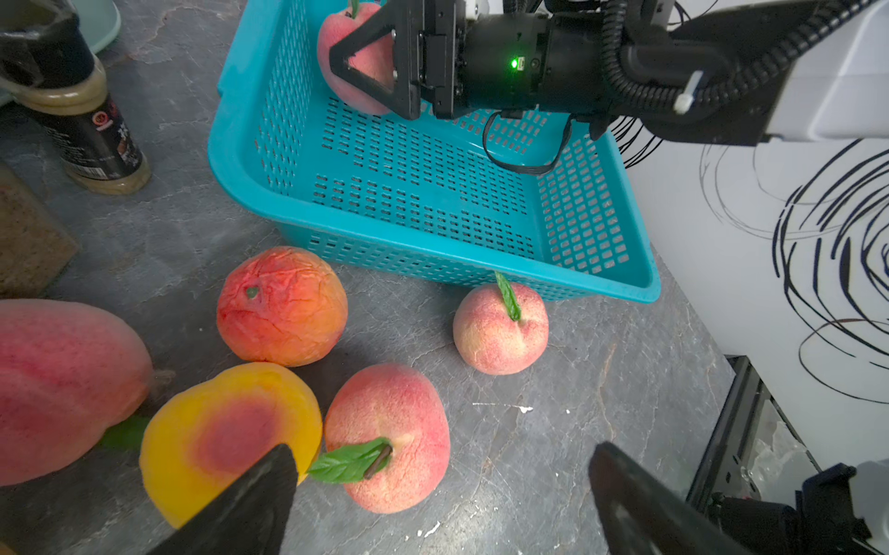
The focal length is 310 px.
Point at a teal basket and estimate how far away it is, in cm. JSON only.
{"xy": [387, 193], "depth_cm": 31.3}
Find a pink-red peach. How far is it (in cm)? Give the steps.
Position in the image: (501, 345)
Endpoints: (453, 331), (548, 327)
Size in pixels = √((548 - 453)² + (331 - 327)²) = 95 px
Physical size ≈ 7.6 cm
Depth = focal length × physical size / size in pixels = 310 × 7.6 / 95 = 24.8 cm
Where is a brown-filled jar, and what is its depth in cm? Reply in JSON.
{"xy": [72, 105], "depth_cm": 15.5}
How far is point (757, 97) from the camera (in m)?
0.159
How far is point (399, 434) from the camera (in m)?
0.174
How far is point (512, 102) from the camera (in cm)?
23.1
